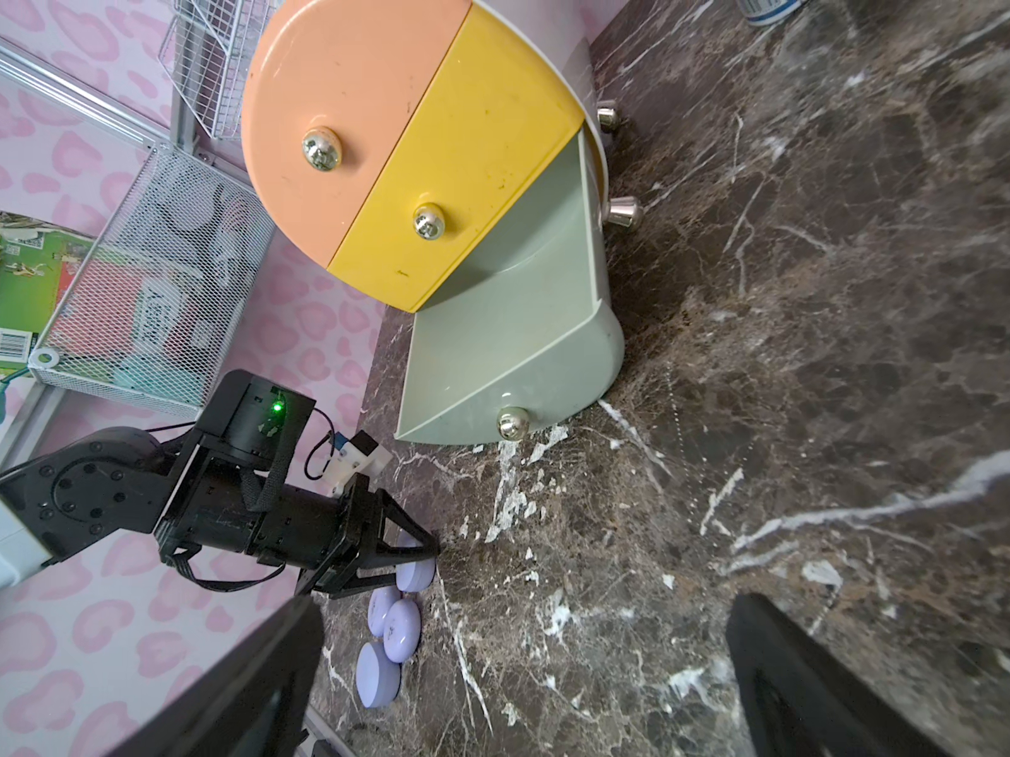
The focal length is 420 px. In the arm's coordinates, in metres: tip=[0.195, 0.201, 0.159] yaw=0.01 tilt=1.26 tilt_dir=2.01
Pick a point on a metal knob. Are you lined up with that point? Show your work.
Metal knob: at (323, 148)
Spot straight below the gripper: (812, 650)
Gap right in the picture ≈ -0.097 m
Gap up in the picture ≈ 0.229 m
Picture right, in the arm's axes = (cos(yaw), sin(yaw)) = (cos(0.01), sin(0.01)) = (1.000, 0.010)
Picture up, in the arm's axes = (-sin(yaw), cos(yaw)) = (-0.010, 1.000)
Move = gap right · picture right + gap up · picture up = -0.097 · (1.000, 0.010) + 0.229 · (-0.010, 1.000) = (-0.099, 0.228) m
New position = tip + move = (0.195, 0.201) + (-0.099, 0.228) = (0.096, 0.429) m
Distance to move = √((-0.099)² + 0.228²) = 0.249 m
Lined up (within 0.02 m)? 0.249 ≥ 0.02, so no
